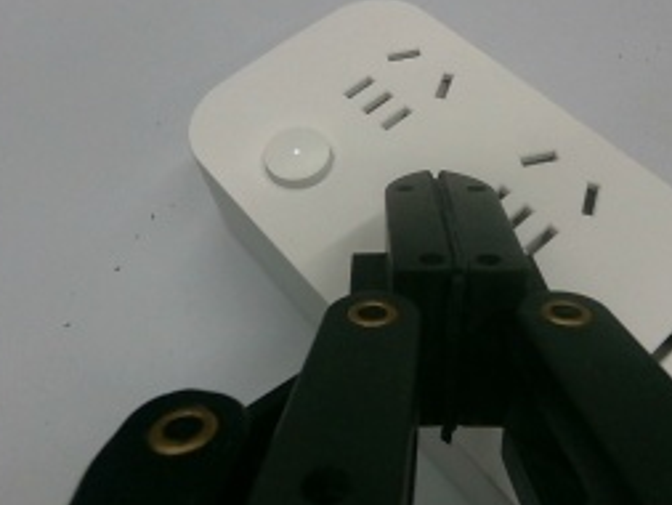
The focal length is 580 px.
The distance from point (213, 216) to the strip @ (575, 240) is 0.096 metres.
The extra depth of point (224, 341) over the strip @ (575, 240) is 0.035 metres.
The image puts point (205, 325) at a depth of 0.146 metres.
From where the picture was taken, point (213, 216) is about 0.161 metres away.
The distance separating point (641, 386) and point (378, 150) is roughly 0.078 metres.
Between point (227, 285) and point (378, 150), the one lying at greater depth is point (227, 285).
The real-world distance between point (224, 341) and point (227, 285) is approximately 0.015 metres.
